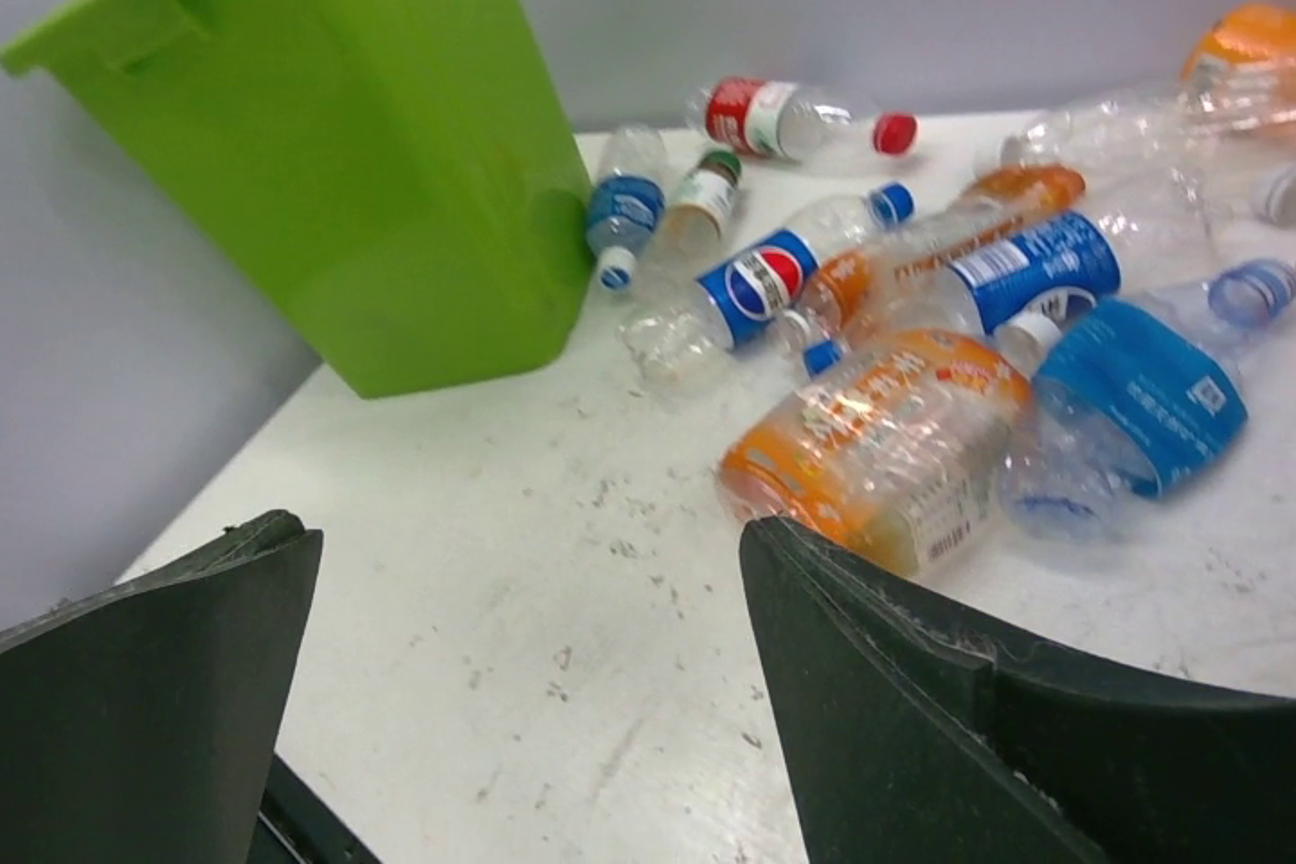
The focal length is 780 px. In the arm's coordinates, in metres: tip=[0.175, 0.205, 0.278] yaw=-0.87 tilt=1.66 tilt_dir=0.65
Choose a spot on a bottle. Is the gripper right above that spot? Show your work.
Bottle: pixel (1138, 414)
Going straight down, the gripper lands: below the picture
Offset right in the picture ≈ 0.199 m
Offset up in the picture ≈ 0.169 m
Picture right, in the arm's axes = (cos(yaw), sin(yaw)) = (cos(-0.87), sin(-0.87)) = (0.645, -0.764)
Picture up, in the arm's axes = (-sin(yaw), cos(yaw)) = (0.764, 0.645)
Move = offset right · picture right + offset up · picture up = 0.199 · (0.645, -0.764) + 0.169 · (0.764, 0.645) = (0.257, -0.043) m
Target = tip + move = (0.175, 0.205) + (0.257, -0.043) = (0.432, 0.162) m
Distance to move = √(0.257² + (-0.043)²) = 0.261 m
Lined up (within 0.02 m)? 0.261 ≥ 0.02, so no
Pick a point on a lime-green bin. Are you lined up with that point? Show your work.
Lime-green bin: pixel (342, 126)
Going straight down, the gripper lands: below the picture
Offset right in the picture ≈ -0.153 m
Offset up in the picture ≈ 0.410 m
Picture right, in the arm's axes = (cos(yaw), sin(yaw)) = (cos(-0.87), sin(-0.87)) = (0.645, -0.764)
Picture up, in the arm's axes = (-sin(yaw), cos(yaw)) = (0.764, 0.645)
Move = offset right · picture right + offset up · picture up = -0.153 · (0.645, -0.764) + 0.410 · (0.764, 0.645) = (0.215, 0.381) m
Target = tip + move = (0.175, 0.205) + (0.215, 0.381) = (0.390, 0.586) m
Distance to move = √(0.215² + 0.381²) = 0.437 m
Lined up (within 0.02 m)? 0.437 ≥ 0.02, so no
